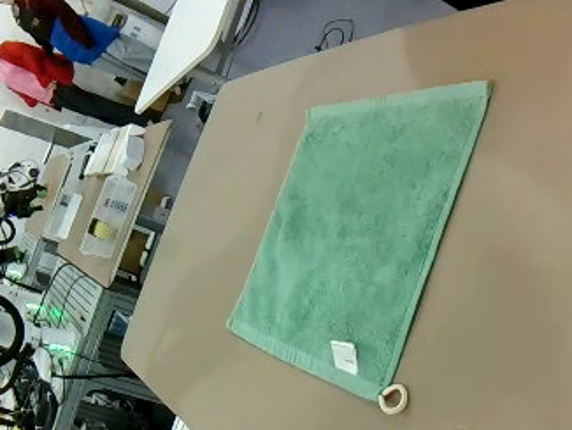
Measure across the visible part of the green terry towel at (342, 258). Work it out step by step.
True size ≈ 33.6 cm
Edge pixels: (304, 369), (399, 95)
Size in the image = √((399 - 304)² + (369 - 95)²) = 290 px
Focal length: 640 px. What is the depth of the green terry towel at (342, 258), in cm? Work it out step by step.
Distance = focal length · true size / size in the image = 640 · 33.6 / 290 = 74.2 cm
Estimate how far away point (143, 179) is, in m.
2.23
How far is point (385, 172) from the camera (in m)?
0.69
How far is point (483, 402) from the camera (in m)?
0.48
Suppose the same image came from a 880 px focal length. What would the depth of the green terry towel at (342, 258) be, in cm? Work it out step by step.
Distance = focal length · true size / size in the image = 880 · 33.6 / 290 = 102.0 cm
